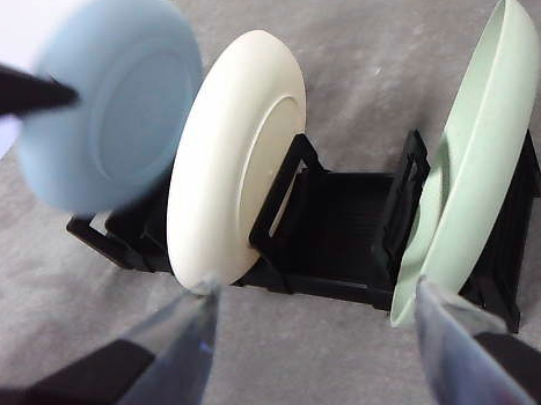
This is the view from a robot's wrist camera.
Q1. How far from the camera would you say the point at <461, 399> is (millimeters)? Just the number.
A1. 99

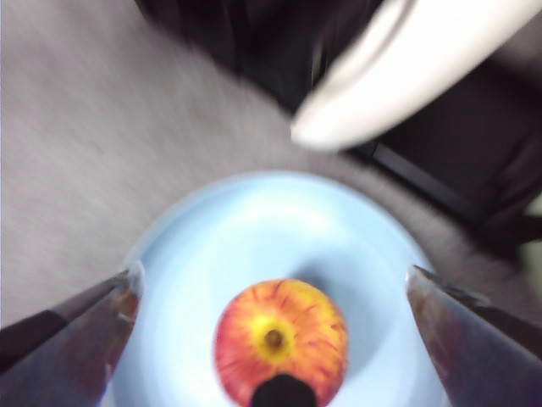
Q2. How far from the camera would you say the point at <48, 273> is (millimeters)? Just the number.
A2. 266

